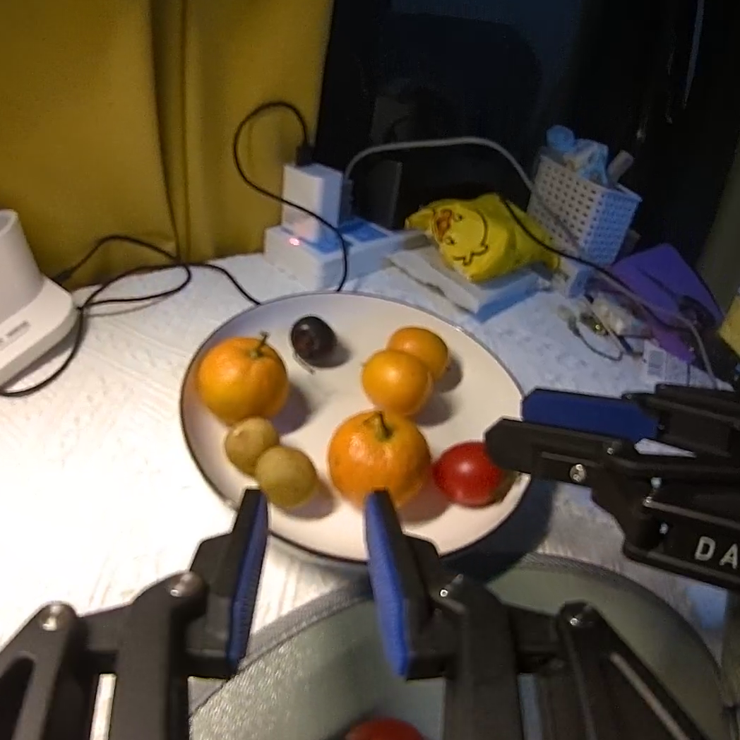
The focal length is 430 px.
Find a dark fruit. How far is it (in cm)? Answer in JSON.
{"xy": [314, 340], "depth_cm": 24.1}
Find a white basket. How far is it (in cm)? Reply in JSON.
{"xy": [597, 212], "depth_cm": 33.8}
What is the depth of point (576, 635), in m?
0.059
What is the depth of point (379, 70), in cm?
33.0
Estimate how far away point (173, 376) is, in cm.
24.3
